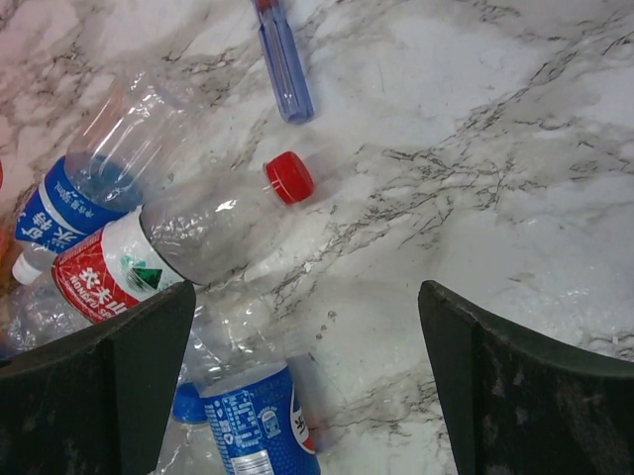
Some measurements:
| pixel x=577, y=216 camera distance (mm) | 223 |
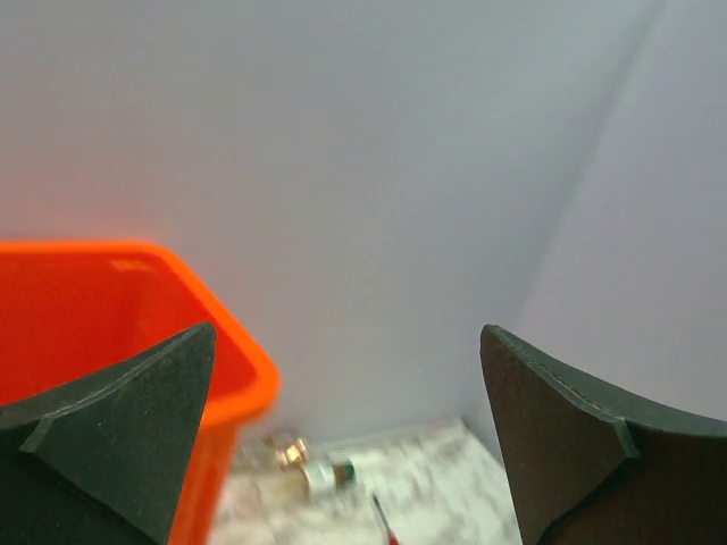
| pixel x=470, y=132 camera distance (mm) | 659 |
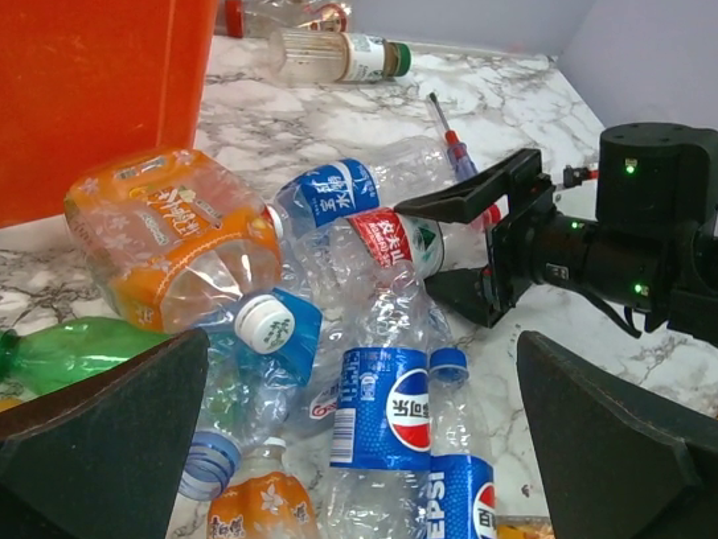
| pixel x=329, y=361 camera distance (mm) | 370 |
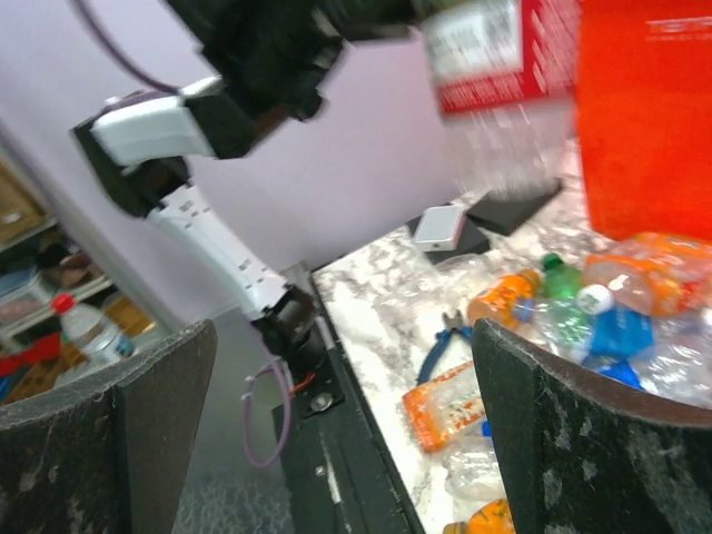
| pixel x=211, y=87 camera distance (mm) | 343 |
